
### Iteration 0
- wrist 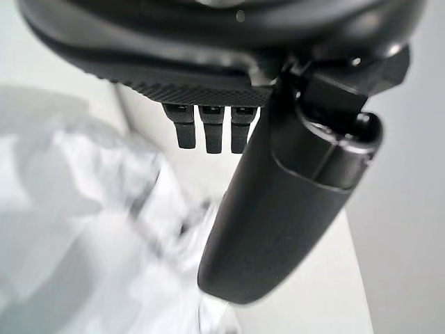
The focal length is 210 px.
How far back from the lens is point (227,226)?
0.063 m.
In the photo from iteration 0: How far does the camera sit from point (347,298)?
0.573 m.

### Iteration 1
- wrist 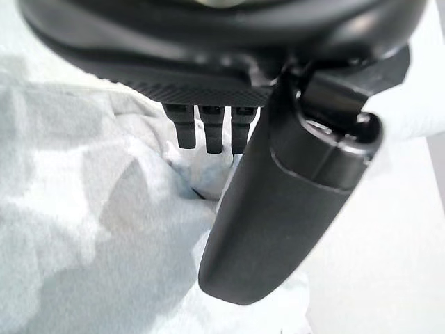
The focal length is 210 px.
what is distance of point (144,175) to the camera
0.205 m.
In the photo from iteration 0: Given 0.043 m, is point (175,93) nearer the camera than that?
No.
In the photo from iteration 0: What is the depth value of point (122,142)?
0.286 m.
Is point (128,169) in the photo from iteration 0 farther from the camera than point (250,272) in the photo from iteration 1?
Yes.
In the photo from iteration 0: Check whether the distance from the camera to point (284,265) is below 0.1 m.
Yes.
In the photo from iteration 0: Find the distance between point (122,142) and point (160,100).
0.247 m.
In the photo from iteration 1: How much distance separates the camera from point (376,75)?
0.048 m.
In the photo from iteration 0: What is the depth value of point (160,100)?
0.073 m.
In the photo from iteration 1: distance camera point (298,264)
0.067 m.
